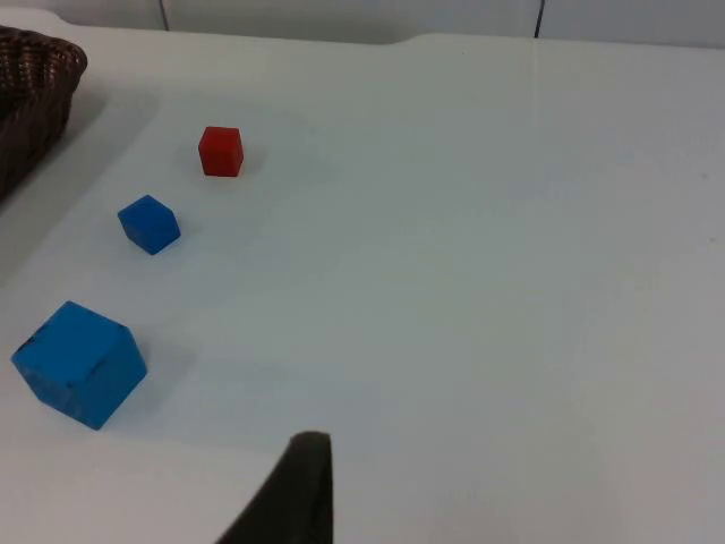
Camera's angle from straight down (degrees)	42
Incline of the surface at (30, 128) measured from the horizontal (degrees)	70
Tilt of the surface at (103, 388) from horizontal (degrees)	89
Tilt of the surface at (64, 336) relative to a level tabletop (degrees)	1
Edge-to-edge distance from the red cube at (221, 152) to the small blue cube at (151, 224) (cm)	6.7
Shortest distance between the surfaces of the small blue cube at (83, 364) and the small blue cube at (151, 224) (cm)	9.4
